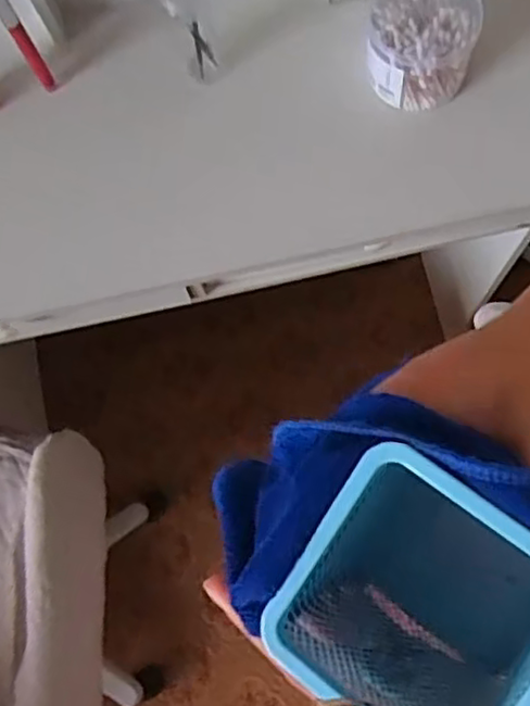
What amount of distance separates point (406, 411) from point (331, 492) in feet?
0.115

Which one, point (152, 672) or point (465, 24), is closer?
point (465, 24)

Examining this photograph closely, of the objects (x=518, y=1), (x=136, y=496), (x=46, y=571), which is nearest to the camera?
(x=518, y=1)

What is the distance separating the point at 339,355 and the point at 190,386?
32.6 centimetres

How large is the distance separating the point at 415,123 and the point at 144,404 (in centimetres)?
92.7

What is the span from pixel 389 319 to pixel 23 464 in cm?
84.4

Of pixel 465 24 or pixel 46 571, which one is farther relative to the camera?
pixel 46 571

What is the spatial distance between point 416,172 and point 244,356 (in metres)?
0.827

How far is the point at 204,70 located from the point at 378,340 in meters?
0.937

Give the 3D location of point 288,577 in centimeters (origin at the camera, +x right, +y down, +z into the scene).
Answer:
(0.8, 7.0, 22.2)

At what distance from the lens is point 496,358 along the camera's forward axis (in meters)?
0.231

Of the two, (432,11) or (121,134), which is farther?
(121,134)

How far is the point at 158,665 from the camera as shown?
4.234ft

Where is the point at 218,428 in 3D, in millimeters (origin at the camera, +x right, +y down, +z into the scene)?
(-97, 164, 1564)

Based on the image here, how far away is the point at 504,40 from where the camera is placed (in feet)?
2.288

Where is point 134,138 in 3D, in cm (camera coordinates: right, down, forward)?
(-13.5, -22.4, 76.9)

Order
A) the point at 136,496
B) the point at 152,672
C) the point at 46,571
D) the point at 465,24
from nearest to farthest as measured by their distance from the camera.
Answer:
1. the point at 465,24
2. the point at 46,571
3. the point at 152,672
4. the point at 136,496

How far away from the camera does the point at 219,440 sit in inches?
61.73

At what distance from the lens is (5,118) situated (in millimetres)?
768

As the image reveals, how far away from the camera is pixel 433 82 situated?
64.6cm

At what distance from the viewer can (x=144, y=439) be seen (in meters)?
1.511

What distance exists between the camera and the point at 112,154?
78.7cm

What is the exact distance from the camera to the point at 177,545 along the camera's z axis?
4.490ft
